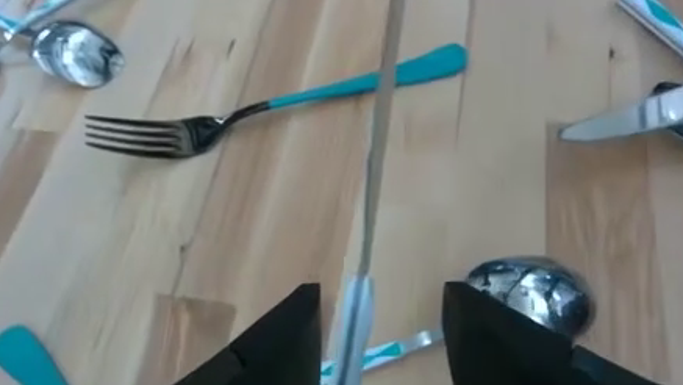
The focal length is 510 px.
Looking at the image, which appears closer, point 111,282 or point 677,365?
point 677,365

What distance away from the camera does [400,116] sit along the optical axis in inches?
10.54

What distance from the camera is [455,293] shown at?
10.0cm

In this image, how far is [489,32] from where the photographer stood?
0.955 feet

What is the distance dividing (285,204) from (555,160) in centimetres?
13.2

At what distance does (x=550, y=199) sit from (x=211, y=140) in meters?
0.174

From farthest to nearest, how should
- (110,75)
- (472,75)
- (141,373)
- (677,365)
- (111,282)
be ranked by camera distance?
1. (110,75)
2. (472,75)
3. (111,282)
4. (141,373)
5. (677,365)

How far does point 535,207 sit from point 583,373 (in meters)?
0.177

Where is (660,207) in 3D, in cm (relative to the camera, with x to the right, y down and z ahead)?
(14.2, 0.7, 22.5)

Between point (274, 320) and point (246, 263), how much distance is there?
15.5 cm

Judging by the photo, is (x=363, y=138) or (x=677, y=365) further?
(x=363, y=138)

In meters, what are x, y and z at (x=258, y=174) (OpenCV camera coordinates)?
(-0.043, -0.009, 0.260)

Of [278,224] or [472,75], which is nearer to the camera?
[278,224]

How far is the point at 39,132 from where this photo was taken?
29.4 cm

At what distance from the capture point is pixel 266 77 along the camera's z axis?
11.57 inches

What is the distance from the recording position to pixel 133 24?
1.087ft

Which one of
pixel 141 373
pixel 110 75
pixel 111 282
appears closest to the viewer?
pixel 141 373

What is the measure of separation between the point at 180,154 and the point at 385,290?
13.2 centimetres

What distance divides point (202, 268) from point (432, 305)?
10.7 cm

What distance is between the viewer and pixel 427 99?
0.272 metres

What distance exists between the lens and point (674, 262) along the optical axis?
212 mm

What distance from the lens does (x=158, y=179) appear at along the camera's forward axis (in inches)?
10.49

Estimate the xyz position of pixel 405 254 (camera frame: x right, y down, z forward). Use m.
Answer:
(0.029, 0.028, 0.228)
